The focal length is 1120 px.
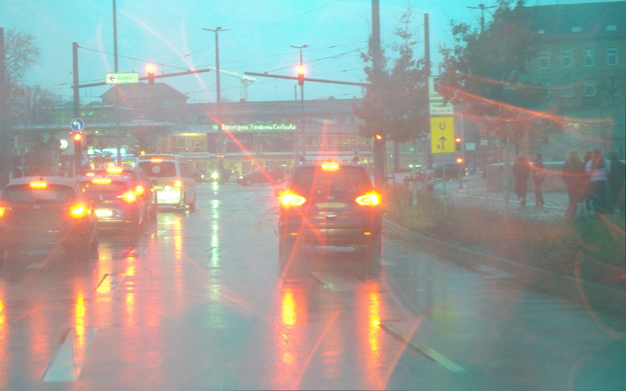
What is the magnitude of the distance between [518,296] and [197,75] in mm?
27912

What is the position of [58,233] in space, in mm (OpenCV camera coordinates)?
(-4241, 693, 18770)

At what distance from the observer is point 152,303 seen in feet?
169

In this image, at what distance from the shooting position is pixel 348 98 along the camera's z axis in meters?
27.1

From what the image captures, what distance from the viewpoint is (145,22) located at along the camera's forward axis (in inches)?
1998

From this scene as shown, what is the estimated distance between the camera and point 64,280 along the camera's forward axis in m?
18.8

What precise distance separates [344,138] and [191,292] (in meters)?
25.8

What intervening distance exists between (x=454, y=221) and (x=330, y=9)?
6131mm

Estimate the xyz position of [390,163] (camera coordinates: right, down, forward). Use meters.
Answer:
(1.93, -0.67, 27.01)

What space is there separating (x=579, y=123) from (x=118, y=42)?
29.0 metres

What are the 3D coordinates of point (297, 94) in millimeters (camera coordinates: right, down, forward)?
(-314, -2323, 26897)

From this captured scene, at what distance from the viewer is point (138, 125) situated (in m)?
51.2

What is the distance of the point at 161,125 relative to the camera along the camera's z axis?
51258 millimetres

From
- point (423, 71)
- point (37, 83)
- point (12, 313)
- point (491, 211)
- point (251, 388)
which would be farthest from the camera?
point (37, 83)

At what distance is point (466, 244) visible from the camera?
1056 inches

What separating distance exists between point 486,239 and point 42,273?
844cm

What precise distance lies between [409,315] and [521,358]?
2.83 m

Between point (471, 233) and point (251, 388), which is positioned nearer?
point (251, 388)

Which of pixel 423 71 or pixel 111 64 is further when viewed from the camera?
pixel 111 64

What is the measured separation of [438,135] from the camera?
26.8 metres

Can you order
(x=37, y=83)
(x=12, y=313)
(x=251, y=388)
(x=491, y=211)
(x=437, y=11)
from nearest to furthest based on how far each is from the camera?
(x=251, y=388)
(x=12, y=313)
(x=491, y=211)
(x=437, y=11)
(x=37, y=83)

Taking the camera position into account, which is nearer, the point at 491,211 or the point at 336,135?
the point at 491,211

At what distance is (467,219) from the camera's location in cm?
2681
